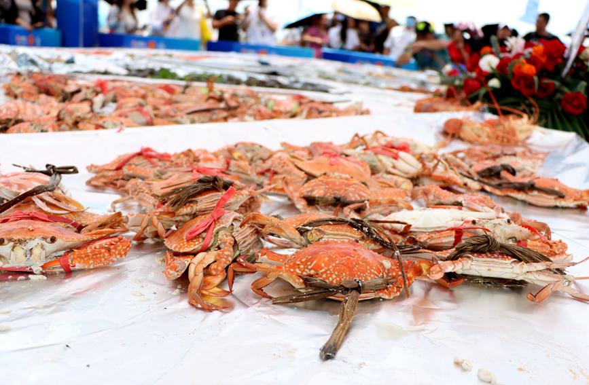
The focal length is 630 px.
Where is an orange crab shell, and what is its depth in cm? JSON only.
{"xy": [339, 268], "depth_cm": 52.4}
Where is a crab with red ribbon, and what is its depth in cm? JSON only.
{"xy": [208, 251], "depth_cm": 55.7}
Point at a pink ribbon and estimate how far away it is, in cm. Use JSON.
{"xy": [210, 220], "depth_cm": 56.8}
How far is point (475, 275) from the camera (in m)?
0.569
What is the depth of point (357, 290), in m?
0.522
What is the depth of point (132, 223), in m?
0.634
